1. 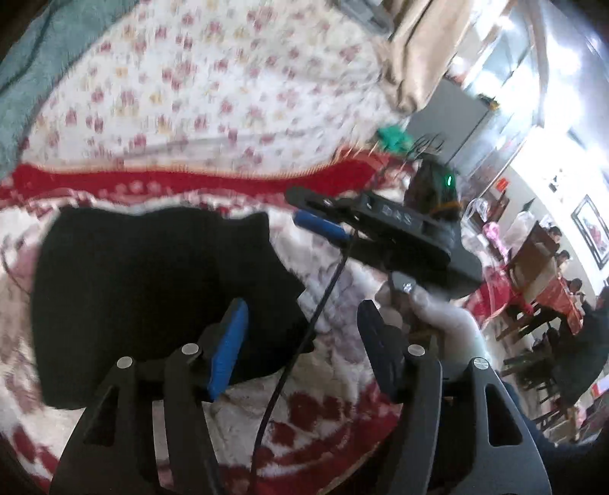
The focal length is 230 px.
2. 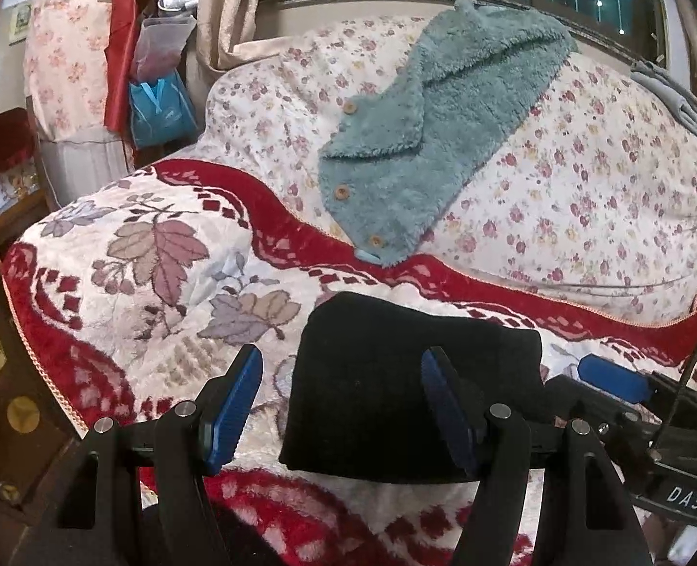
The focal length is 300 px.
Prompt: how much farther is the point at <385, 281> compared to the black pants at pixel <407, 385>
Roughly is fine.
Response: 254 millimetres.

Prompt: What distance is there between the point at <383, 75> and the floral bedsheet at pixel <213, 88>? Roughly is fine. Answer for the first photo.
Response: 525 millimetres.

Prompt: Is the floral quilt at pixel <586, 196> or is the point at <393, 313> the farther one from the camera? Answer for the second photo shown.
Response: The floral quilt at pixel <586, 196>.

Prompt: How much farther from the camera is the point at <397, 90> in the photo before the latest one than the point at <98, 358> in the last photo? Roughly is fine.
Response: 347 millimetres.

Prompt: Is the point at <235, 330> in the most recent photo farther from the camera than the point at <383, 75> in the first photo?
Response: No.

